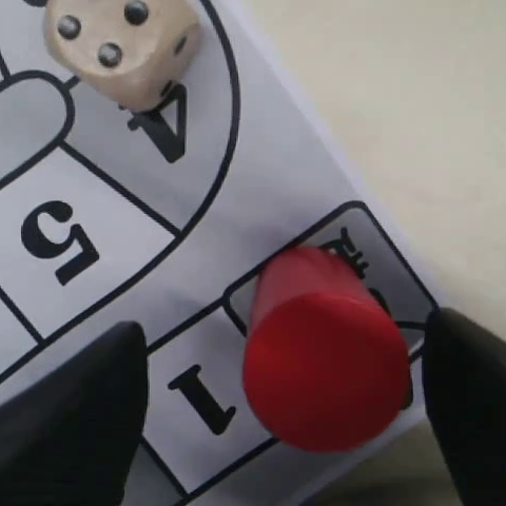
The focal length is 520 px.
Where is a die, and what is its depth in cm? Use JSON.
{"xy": [130, 47], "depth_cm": 12.2}
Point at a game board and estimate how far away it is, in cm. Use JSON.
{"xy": [82, 215], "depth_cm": 15.6}
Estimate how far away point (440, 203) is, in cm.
15.5
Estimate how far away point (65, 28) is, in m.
0.12
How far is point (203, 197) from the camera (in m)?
0.16
